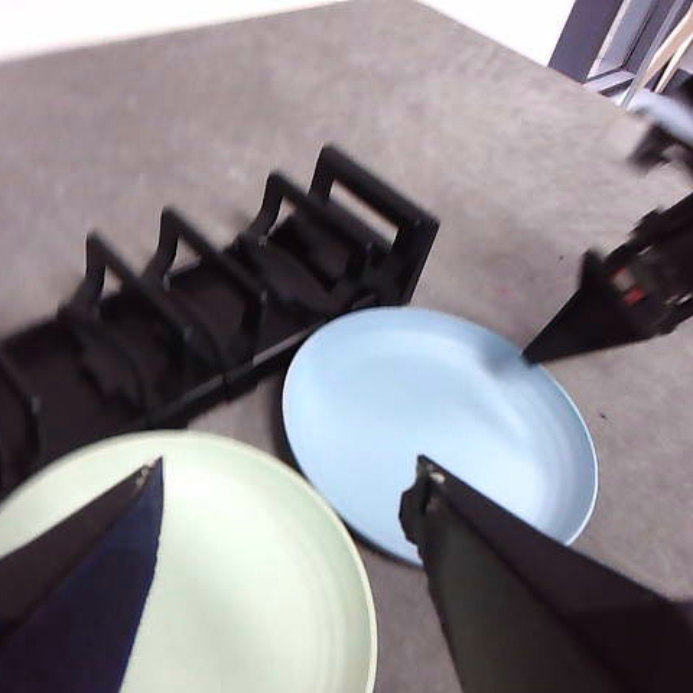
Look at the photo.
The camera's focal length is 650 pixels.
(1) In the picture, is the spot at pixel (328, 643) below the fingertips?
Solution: yep
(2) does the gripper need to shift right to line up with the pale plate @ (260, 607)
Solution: nope
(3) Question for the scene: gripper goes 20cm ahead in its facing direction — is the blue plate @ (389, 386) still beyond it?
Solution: yep
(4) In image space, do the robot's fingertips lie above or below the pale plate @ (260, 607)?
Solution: above
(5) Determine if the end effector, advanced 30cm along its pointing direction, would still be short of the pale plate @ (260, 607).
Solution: nope
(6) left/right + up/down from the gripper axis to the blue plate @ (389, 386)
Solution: right 7.1cm / down 11.7cm
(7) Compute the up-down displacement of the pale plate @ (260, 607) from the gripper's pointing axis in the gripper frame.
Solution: down 17.5cm
